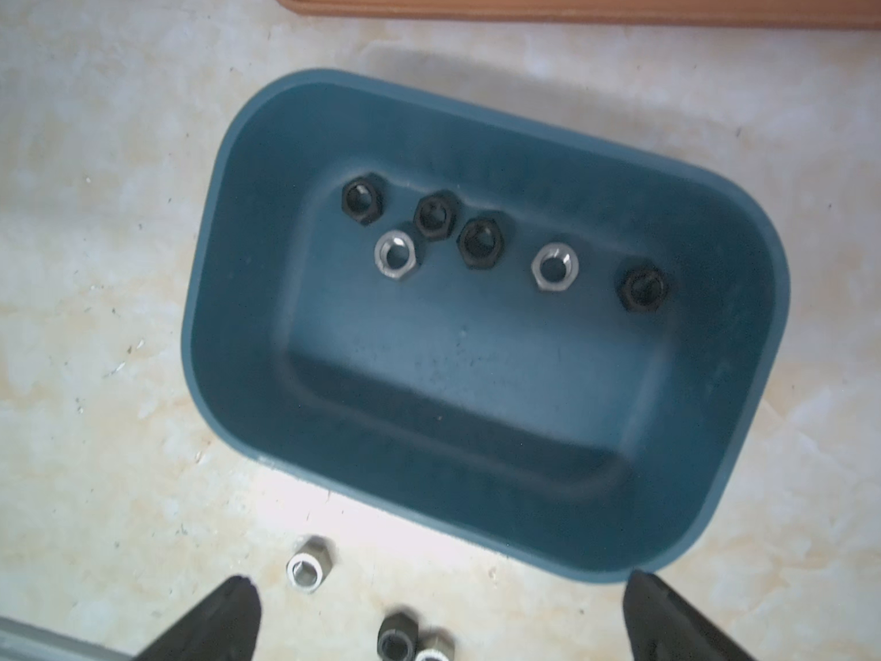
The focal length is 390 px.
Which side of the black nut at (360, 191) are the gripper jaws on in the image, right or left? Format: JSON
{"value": "right"}

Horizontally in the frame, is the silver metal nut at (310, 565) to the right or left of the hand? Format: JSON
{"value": "left"}

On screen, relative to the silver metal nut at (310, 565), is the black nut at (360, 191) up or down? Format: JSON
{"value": "up"}

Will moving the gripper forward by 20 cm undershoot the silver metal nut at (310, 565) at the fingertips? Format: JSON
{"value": false}

